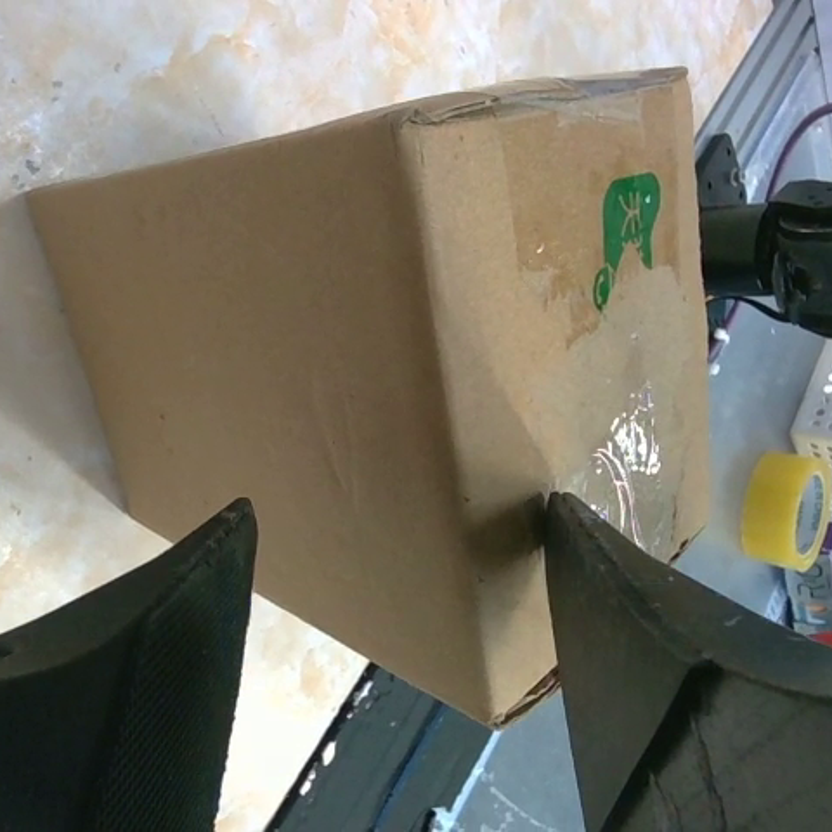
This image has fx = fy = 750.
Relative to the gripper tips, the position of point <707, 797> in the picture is lower.
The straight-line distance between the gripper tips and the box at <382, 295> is 2 inches.
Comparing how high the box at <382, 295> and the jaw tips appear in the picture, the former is higher.
